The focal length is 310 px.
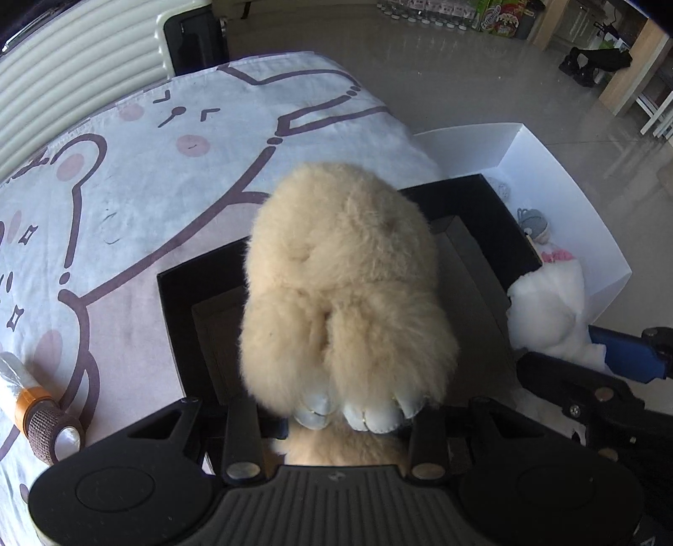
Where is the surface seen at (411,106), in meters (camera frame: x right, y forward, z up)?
(0.163, 0.563, 0.429)

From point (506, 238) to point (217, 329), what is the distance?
0.194m

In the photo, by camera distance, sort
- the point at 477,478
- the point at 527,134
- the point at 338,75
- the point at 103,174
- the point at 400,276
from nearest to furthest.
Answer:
the point at 477,478
the point at 400,276
the point at 103,174
the point at 338,75
the point at 527,134

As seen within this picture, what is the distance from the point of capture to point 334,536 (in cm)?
4.1

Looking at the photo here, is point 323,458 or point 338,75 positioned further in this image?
point 338,75

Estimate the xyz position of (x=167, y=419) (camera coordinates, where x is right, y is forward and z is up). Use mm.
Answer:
(-51, 82, -35)

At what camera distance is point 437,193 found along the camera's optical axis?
0.179 m

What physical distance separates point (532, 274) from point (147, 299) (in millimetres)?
237

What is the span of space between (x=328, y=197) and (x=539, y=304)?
90 millimetres

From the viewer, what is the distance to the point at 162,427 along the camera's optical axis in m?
0.077

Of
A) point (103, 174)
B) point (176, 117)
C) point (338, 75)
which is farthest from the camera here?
point (338, 75)

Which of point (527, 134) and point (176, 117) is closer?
point (176, 117)

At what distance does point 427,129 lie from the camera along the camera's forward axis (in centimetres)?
53.4

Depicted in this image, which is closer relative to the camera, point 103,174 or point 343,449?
point 343,449

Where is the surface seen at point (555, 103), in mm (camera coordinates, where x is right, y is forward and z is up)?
(740, 692, 684)

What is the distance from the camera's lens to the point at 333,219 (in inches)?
3.83

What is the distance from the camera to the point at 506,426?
78 mm

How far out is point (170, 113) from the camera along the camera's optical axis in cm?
27.5

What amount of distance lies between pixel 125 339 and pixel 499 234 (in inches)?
10.51

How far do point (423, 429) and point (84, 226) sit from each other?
31.7cm

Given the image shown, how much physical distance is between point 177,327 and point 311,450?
8.8 centimetres

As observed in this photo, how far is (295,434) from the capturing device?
0.097 metres

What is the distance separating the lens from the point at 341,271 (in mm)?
94
